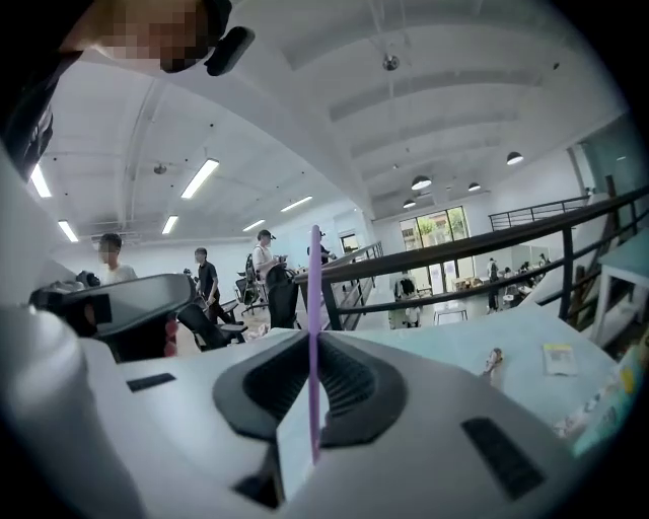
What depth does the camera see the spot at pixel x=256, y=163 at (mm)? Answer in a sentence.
The range from the camera to the spot at pixel x=256, y=163 is 3252 mm.

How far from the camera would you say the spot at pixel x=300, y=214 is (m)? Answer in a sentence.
Relative to the camera, the spot at pixel x=300, y=214 sits at a depth of 5.887 m.

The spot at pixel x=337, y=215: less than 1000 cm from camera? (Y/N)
Y.

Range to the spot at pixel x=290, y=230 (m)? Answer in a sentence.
From where the picture was taken, the spot at pixel x=290, y=230 is about 6.056 m away.

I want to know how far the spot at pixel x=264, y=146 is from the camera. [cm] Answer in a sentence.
From where the picture was taken, the spot at pixel x=264, y=146 is about 276.3 cm away.

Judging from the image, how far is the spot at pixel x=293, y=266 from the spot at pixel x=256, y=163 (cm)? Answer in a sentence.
Going straight from the spot at pixel x=293, y=266 to the spot at pixel x=256, y=163 covers 387.3 cm.

